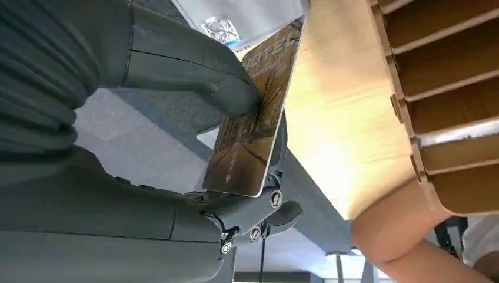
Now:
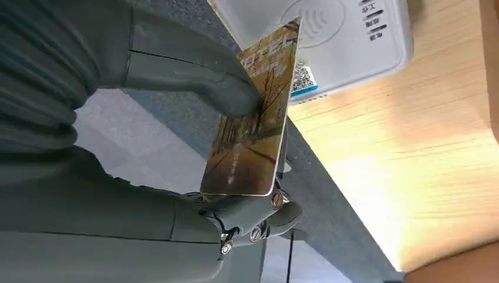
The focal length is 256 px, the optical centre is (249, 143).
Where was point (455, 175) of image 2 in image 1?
[372, 121]
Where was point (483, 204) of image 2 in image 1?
[397, 146]
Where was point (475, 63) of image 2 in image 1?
[365, 20]
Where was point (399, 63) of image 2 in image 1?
[299, 17]
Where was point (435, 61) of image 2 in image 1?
[336, 18]
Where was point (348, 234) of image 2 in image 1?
[319, 205]
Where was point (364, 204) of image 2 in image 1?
[307, 155]
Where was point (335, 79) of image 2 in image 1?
[254, 33]
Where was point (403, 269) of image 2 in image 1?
[350, 216]
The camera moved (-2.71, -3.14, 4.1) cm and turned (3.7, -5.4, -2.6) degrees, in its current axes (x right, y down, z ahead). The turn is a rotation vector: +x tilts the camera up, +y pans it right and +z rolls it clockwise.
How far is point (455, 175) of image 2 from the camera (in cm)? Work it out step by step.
Same point in image 1: (372, 121)
Lens distortion: small
Without the rotation = (372, 121) rotated by (-3.7, 5.4, 2.6) degrees = (403, 143)
Parallax in x = 403 - 455 = -52 px
Pixels from centre = 403 - 249 = 154 px
Depth = (focal length * move right - pixels from centre * move ahead) / parallax = (256 * (-2.71) - 154 * 4.1) / (-52) = (-693.76 - 631.4) / (-52) = -1325.16 / (-52) = 25.5 cm
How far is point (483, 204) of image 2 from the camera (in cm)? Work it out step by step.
Same point in image 1: (397, 146)
Lens distortion: small
Without the rotation = (397, 146) rotated by (-3.7, 5.4, 2.6) degrees = (431, 171)
Parallax in x = 431 - 483 = -52 px
Pixels from centre = 431 - 249 = 182 px
Depth = (focal length * move right - pixels from centre * move ahead) / parallax = (256 * (-2.71) - 182 * 4.1) / (-52) = (-693.76 - 746.2) / (-52) = -1439.96 / (-52) = 27.7 cm
